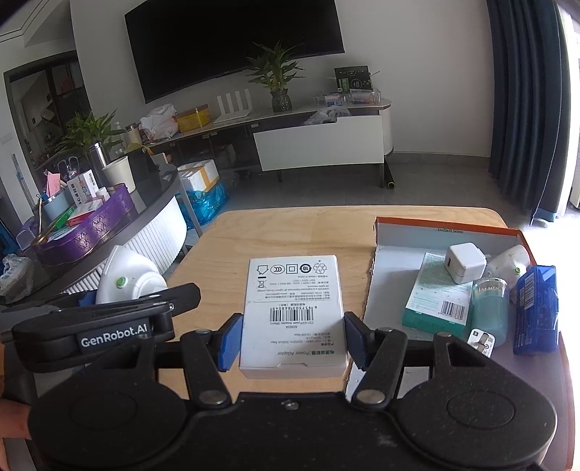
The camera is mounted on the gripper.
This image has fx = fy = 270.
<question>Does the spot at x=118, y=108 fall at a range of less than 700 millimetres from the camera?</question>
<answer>No</answer>
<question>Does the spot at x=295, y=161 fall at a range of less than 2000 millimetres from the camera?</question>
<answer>Yes</answer>
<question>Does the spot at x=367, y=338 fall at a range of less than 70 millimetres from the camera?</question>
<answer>No</answer>
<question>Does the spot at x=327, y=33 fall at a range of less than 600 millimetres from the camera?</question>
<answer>No</answer>
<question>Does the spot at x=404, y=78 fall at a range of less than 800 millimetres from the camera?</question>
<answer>No</answer>
